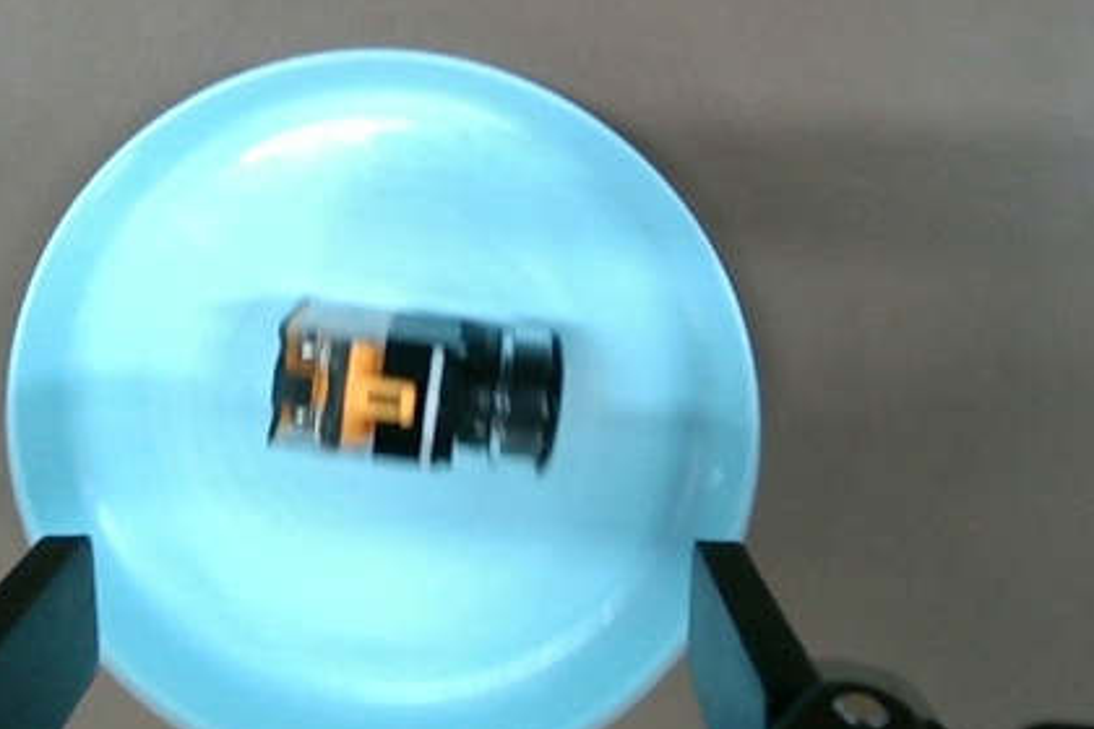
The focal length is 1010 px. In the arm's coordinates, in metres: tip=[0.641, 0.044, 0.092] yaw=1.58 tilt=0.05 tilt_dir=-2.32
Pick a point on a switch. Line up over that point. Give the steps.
Switch: pixel (418, 384)
Spot straight below the gripper: (422, 474)
Offset right in the picture: about -0.001 m
Offset up in the picture: about 0.021 m
Picture right, in the arm's axes = (cos(yaw), sin(yaw)) = (cos(1.58), sin(1.58)) = (-0.009, 1.000)
Picture up, in the arm's axes = (-sin(yaw), cos(yaw)) = (-1.000, -0.009)
Move = offset right * picture right + offset up * picture up = -0.001 * (-0.009, 1.000) + 0.021 * (-1.000, -0.009) = (-0.021, -0.001) m
New position = tip + move = (0.641, 0.044) + (-0.021, -0.001) = (0.620, 0.043) m
Length of the move = sqrt((-0.021)^2 + (-0.001)^2) = 0.021 m
Lined up to begin with (within 0.02 m)? 0.021 >= 0.02, so no
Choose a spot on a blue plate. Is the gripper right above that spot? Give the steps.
Blue plate: pixel (139, 357)
Spot straight below the gripper: (422, 474)
Offset right in the picture: about -0.075 m
Offset up in the picture: about 0.022 m
Picture right, in the arm's axes = (cos(yaw), sin(yaw)) = (cos(1.58), sin(1.58)) = (-0.009, 1.000)
Picture up, in the arm's axes = (-sin(yaw), cos(yaw)) = (-1.000, -0.009)
Move = offset right * picture right + offset up * picture up = -0.075 * (-0.009, 1.000) + 0.022 * (-1.000, -0.009) = (-0.021, -0.075) m
New position = tip + move = (0.641, 0.044) + (-0.021, -0.075) = (0.620, -0.031) m
Length of the move = sqrt((-0.021)^2 + (-0.075)^2) = 0.078 m
Lined up (within 0.02 m)? 0.078 >= 0.02, so no
